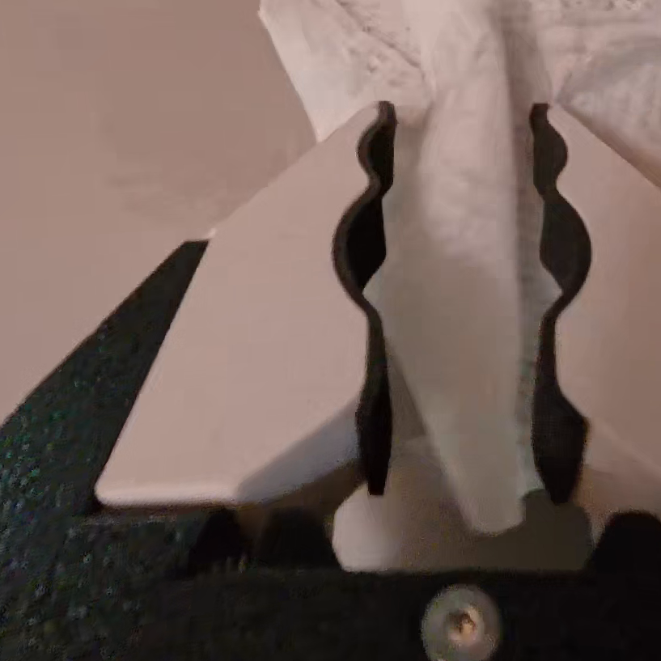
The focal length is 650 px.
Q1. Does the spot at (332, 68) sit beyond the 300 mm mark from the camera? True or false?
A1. false

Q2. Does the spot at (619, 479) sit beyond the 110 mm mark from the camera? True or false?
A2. false

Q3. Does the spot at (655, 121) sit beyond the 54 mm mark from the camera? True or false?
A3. true

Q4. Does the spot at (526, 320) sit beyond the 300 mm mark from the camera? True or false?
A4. false

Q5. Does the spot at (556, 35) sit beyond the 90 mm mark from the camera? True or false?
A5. true

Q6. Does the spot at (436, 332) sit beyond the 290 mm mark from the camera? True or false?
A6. false

